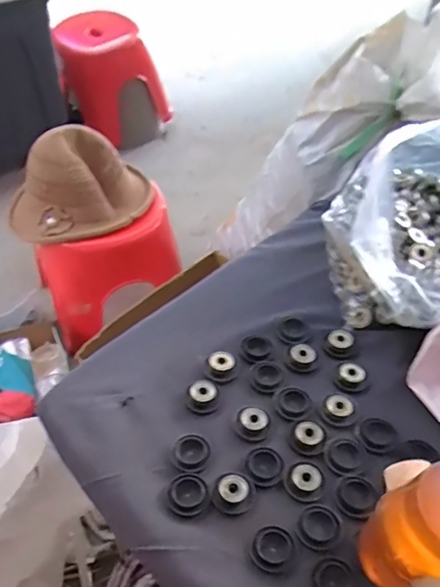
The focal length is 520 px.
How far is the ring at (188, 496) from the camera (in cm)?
39.6
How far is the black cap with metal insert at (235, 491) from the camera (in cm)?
39.8
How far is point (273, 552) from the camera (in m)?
0.370
